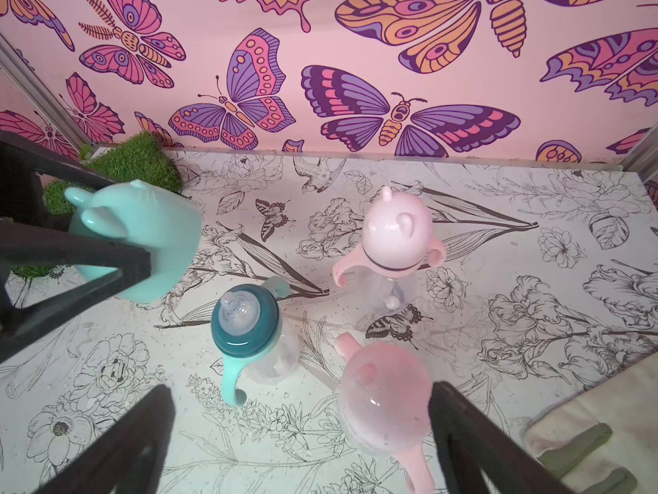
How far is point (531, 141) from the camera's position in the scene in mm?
535

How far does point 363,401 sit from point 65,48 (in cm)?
78.8

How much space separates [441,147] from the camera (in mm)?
569

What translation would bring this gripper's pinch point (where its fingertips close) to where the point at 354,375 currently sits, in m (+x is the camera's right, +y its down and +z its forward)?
(0.026, 0.034, 0.102)

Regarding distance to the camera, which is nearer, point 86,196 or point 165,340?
point 86,196

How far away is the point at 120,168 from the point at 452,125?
66.7 cm

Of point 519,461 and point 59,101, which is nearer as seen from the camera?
point 519,461

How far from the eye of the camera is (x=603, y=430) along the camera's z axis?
0.321 metres

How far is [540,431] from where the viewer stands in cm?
32.4

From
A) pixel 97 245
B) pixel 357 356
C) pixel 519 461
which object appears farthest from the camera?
pixel 357 356

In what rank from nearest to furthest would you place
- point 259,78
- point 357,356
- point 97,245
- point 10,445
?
point 97,245 → point 357,356 → point 10,445 → point 259,78

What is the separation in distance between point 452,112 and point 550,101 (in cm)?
13.9

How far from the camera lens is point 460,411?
84 mm

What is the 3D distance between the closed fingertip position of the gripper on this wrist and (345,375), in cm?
12.5

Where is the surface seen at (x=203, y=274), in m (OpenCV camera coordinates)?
(-0.213, 0.043, 0.448)

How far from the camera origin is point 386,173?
1.783 ft

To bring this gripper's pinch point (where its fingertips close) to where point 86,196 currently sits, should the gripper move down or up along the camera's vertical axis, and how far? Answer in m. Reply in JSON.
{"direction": "up", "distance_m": 0.075}

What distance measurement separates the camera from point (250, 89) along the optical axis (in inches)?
20.50

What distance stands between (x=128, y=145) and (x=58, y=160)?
0.551m

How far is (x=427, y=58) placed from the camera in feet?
1.473

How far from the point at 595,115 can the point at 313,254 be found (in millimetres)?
495

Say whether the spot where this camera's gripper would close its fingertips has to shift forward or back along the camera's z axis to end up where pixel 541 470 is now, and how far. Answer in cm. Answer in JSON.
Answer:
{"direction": "back", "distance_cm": 2.8}

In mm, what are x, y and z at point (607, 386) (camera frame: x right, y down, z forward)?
(305, 144, 345)

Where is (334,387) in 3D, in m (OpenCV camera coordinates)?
(0.004, 0.165, 0.357)

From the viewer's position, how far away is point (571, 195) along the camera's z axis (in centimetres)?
49.3

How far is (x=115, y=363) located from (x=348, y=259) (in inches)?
14.58
